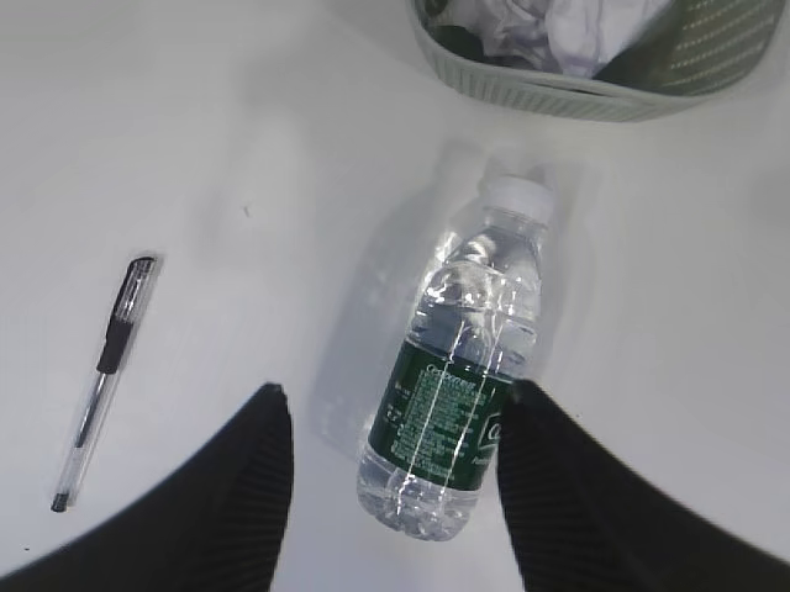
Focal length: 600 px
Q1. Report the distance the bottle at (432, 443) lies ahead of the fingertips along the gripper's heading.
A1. Around 118 mm forward.

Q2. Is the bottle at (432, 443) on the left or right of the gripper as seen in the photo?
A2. Looks like right.

